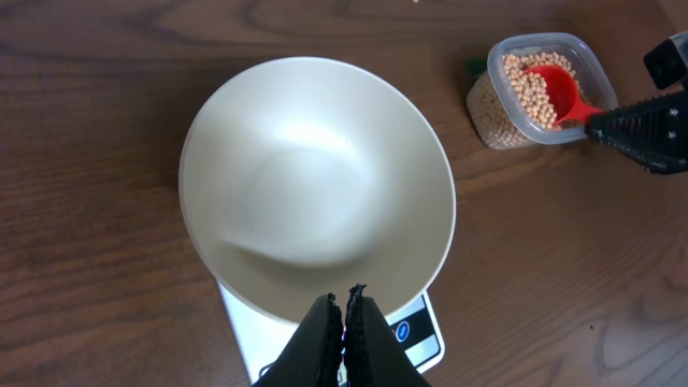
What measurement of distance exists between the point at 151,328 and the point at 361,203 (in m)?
0.174

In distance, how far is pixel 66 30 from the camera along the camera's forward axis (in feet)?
0.904

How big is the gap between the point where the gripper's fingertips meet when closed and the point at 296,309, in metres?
0.105

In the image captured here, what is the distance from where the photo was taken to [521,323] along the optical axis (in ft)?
1.128

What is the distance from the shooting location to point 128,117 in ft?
0.895

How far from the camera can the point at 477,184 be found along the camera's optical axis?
1.235 ft

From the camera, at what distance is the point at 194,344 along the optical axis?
24.4 cm

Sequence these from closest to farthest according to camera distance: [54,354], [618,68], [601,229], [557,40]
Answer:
[54,354], [557,40], [601,229], [618,68]

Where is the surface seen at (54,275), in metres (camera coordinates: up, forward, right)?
(-0.054, 0.228, -0.193)

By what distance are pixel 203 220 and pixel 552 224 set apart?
376 millimetres

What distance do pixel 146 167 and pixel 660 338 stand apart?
569mm

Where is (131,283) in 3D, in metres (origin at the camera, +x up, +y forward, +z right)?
(-0.062, 0.241, -0.150)

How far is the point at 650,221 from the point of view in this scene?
1.514 ft

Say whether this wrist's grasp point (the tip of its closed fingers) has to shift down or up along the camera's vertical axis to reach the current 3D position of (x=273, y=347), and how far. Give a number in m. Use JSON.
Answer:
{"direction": "down", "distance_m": 0.073}

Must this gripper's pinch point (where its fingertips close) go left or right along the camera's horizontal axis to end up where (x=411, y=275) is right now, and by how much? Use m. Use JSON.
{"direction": "right", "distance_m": 0.041}

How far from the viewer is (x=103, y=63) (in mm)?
278

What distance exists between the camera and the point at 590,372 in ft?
1.165

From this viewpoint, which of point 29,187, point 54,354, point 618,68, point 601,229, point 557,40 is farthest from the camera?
point 618,68

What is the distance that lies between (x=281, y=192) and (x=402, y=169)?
9.3 cm

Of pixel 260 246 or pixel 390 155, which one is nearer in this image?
pixel 260 246

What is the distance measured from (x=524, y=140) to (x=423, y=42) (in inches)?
6.51

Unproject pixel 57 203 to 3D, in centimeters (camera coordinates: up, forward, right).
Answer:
(-0.7, 24.0, -20.1)

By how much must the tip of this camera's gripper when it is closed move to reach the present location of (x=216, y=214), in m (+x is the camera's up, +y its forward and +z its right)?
(0.021, 0.121, -0.080)

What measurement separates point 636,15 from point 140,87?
80.8cm

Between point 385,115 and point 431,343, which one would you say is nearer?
point 385,115

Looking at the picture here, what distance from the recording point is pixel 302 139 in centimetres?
27.1
